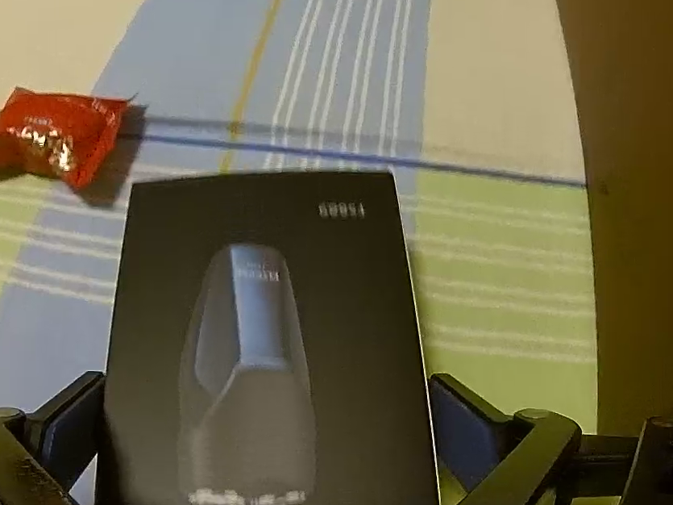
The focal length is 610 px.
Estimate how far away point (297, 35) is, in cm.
27.5
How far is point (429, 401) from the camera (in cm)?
11.8
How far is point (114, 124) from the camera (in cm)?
23.4
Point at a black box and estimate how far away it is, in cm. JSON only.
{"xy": [270, 402], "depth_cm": 11.6}
